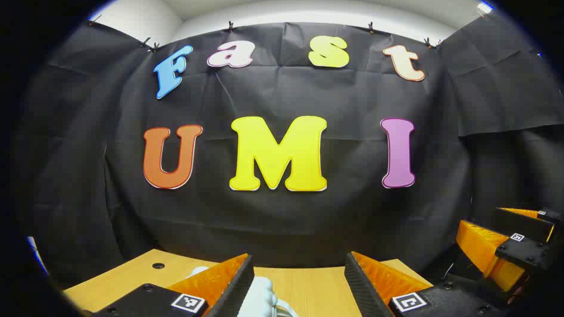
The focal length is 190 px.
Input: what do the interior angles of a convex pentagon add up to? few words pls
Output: 540 degrees
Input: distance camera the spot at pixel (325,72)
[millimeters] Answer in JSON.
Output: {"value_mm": 685}
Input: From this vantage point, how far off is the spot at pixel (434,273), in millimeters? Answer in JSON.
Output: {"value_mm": 472}
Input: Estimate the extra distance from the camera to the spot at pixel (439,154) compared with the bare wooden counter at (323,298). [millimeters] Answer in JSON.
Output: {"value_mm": 182}
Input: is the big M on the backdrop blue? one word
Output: No
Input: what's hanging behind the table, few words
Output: Black cloth backdrop
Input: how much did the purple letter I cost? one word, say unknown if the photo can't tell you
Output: Unknown
